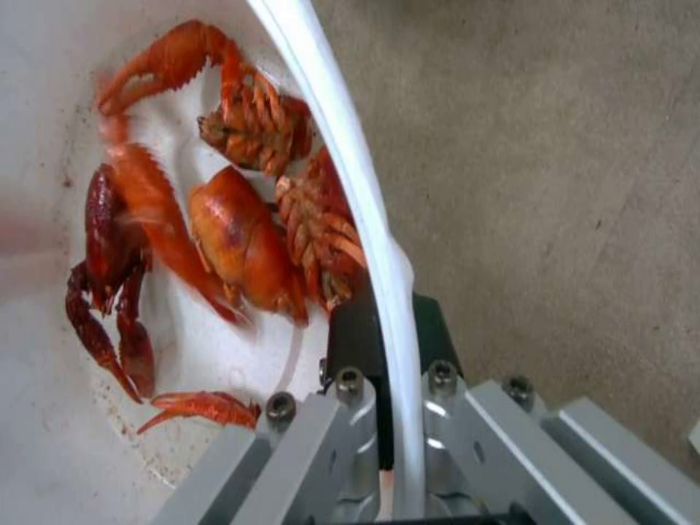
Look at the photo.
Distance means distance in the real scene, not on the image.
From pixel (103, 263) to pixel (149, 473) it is 9 centimetres.
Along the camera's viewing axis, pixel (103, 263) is 16 centimetres out.
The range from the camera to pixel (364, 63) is 75 centimetres.
